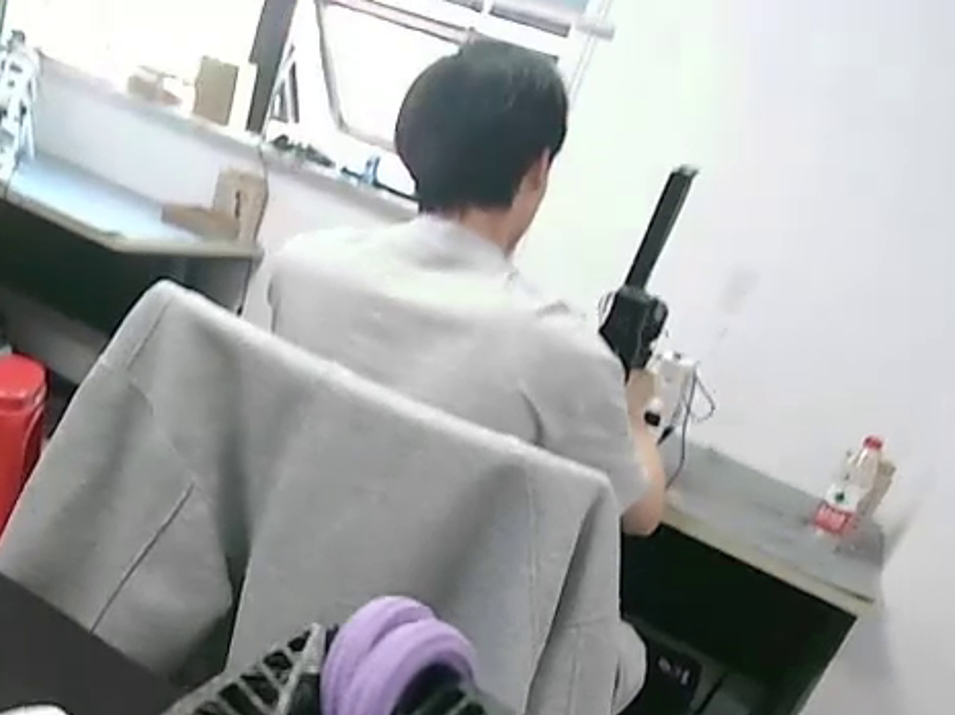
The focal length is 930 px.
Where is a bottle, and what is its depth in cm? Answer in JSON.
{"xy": [853, 486], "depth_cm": 186.8}
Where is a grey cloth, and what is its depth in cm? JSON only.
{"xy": [228, 490], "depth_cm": 88.2}
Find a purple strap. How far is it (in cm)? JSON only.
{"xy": [410, 644], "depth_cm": 11.8}
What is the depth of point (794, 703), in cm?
191.2
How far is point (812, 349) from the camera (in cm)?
200.3
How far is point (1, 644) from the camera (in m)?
0.69
